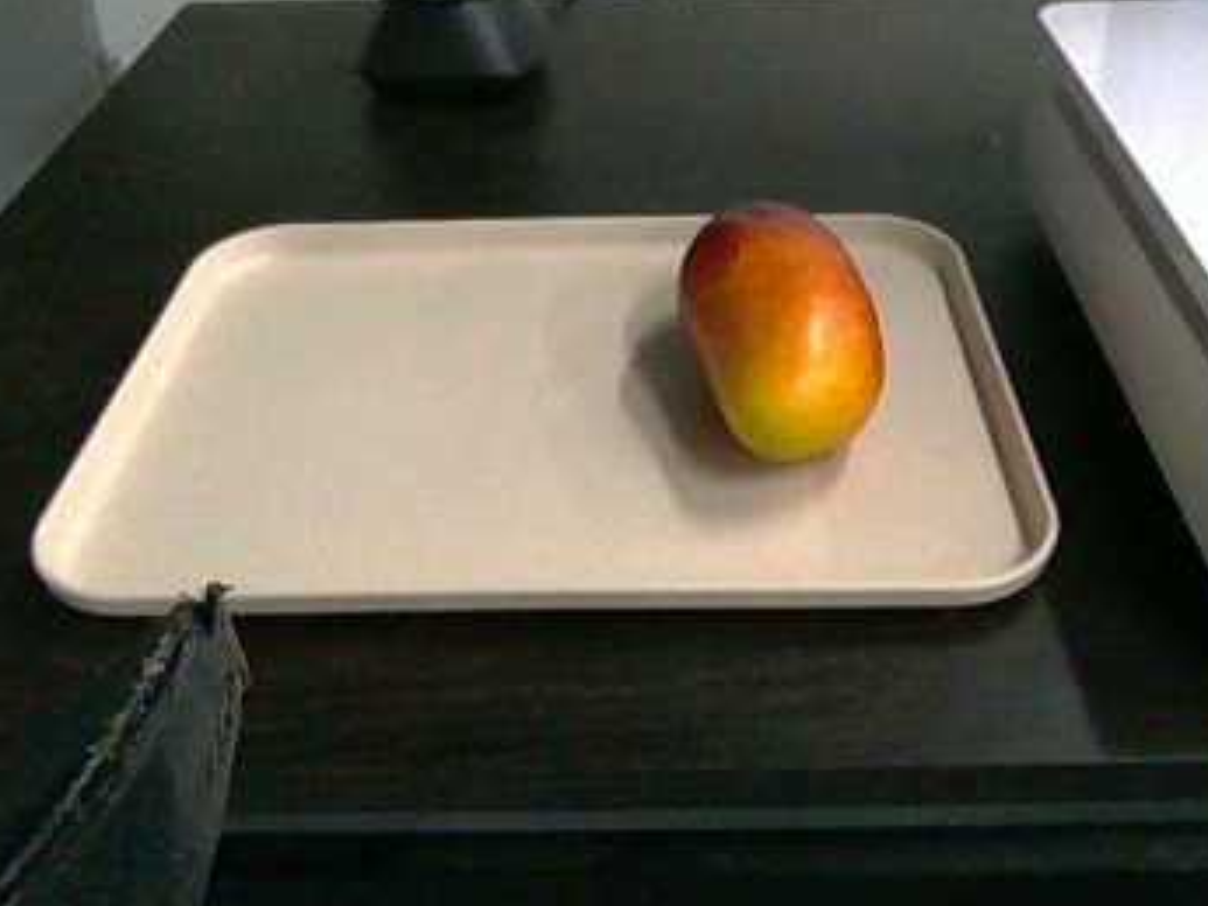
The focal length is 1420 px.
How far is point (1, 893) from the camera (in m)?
0.070
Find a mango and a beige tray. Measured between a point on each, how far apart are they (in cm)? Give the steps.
Mango: pixel (775, 309), depth ≈ 44.0 cm
Beige tray: pixel (442, 414), depth ≈ 48.5 cm
Offset across the image ≈ 11.7 cm
Depth offset = 48.5 - 44.0 = 4.5 cm
Total distance = sqrt(offset across the image^2 + depth offset^2) = sqrt(11.7^2 + 4.5^2) = 12.5 cm
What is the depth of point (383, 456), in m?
0.465
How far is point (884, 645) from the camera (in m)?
0.392
